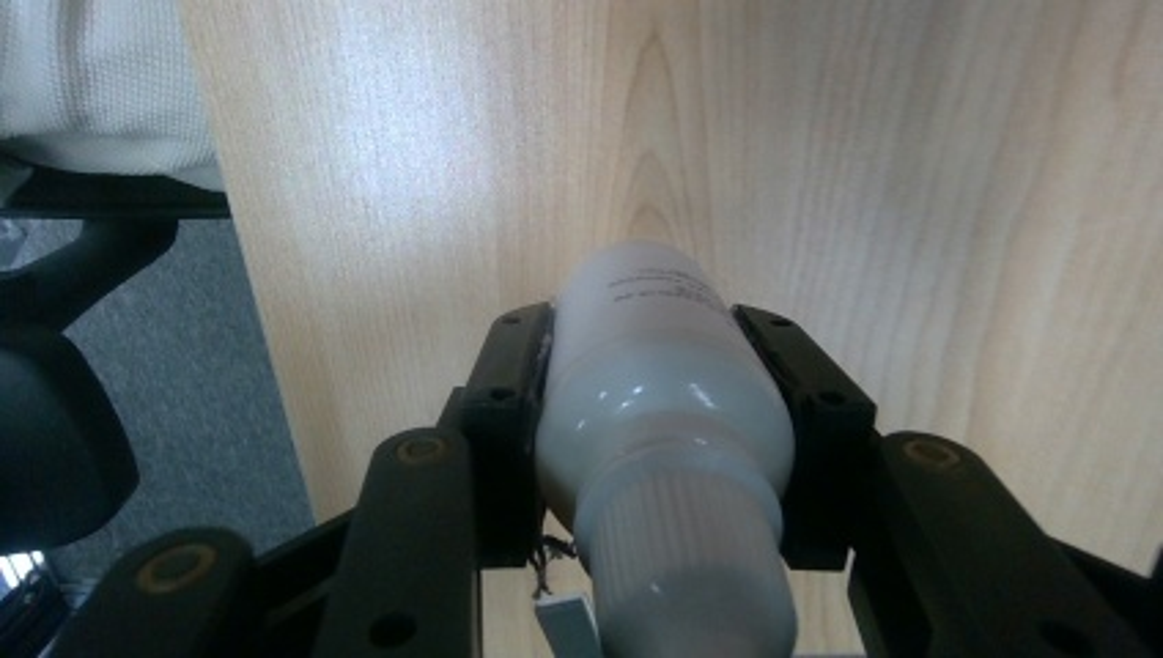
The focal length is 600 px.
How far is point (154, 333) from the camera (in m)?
0.849
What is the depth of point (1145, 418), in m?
0.209
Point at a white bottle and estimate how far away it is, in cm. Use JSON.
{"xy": [665, 431], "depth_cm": 6.8}
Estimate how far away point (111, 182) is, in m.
0.336
